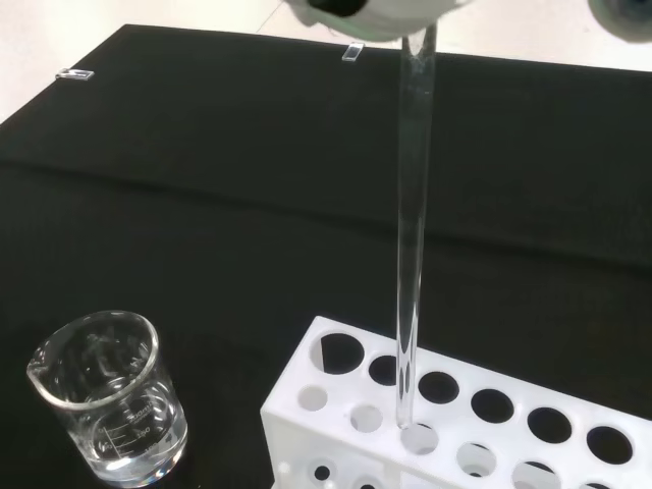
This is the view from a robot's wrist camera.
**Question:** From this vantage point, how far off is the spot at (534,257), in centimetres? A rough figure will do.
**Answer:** Roughly 52cm

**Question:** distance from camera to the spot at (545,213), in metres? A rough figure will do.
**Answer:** Roughly 0.56m

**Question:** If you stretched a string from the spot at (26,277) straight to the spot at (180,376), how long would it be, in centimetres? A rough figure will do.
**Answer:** Roughly 18cm

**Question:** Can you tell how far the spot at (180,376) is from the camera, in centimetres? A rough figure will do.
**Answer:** Roughly 45cm

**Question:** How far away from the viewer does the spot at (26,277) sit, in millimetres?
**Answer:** Roughly 537mm

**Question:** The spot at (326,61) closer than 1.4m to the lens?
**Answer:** Yes

